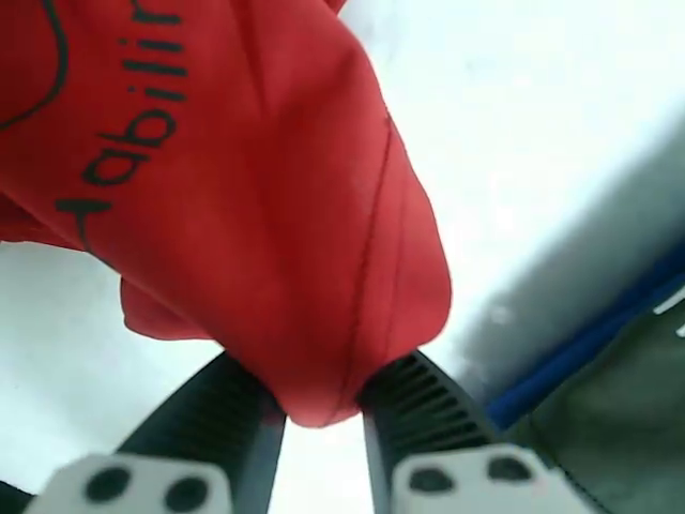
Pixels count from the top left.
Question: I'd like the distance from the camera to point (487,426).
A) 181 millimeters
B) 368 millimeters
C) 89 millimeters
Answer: C

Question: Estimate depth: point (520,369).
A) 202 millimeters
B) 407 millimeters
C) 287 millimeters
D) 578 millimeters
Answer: A

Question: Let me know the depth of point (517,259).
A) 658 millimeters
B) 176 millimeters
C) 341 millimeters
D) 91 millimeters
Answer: B

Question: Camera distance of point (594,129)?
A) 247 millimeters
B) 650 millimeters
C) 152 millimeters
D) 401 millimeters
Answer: C

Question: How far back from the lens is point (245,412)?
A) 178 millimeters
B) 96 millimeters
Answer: B

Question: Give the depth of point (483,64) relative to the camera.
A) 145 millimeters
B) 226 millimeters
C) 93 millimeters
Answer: A

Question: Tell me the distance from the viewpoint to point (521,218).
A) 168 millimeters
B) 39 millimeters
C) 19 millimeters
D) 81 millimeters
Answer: A

